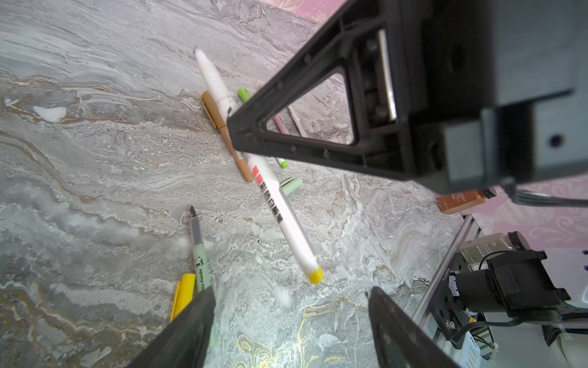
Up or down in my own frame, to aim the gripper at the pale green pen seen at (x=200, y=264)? down
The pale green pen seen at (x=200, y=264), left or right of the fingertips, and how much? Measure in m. 0.09 to the left
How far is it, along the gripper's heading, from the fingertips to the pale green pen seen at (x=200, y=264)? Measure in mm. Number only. 82
